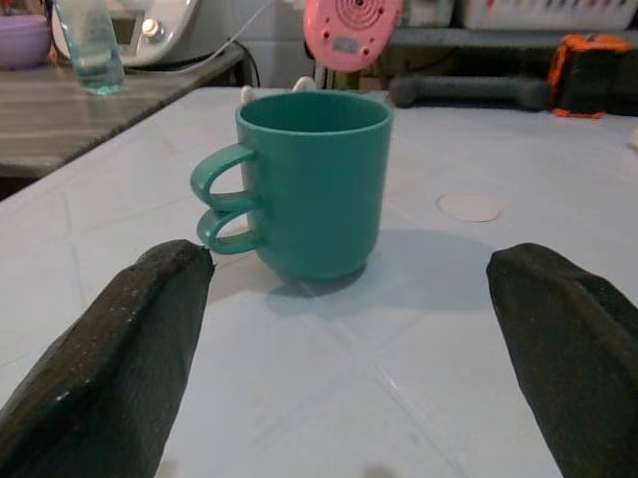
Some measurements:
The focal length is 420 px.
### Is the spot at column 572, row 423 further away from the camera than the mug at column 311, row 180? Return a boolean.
False

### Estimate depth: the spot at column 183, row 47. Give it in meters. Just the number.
0.758

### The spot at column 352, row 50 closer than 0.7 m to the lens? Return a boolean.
True

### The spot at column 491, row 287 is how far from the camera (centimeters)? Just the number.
10.4

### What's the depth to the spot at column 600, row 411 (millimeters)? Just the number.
65

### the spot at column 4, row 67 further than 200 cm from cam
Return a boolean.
False

